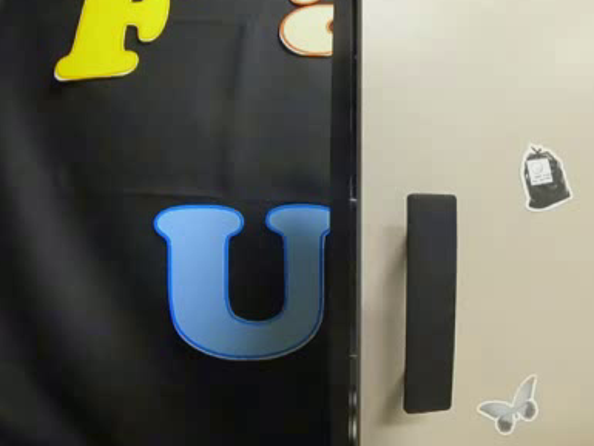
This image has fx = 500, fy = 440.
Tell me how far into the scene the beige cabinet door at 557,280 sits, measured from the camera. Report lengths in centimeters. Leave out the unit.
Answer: 32.2
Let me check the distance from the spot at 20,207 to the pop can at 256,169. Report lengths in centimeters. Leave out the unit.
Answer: not visible
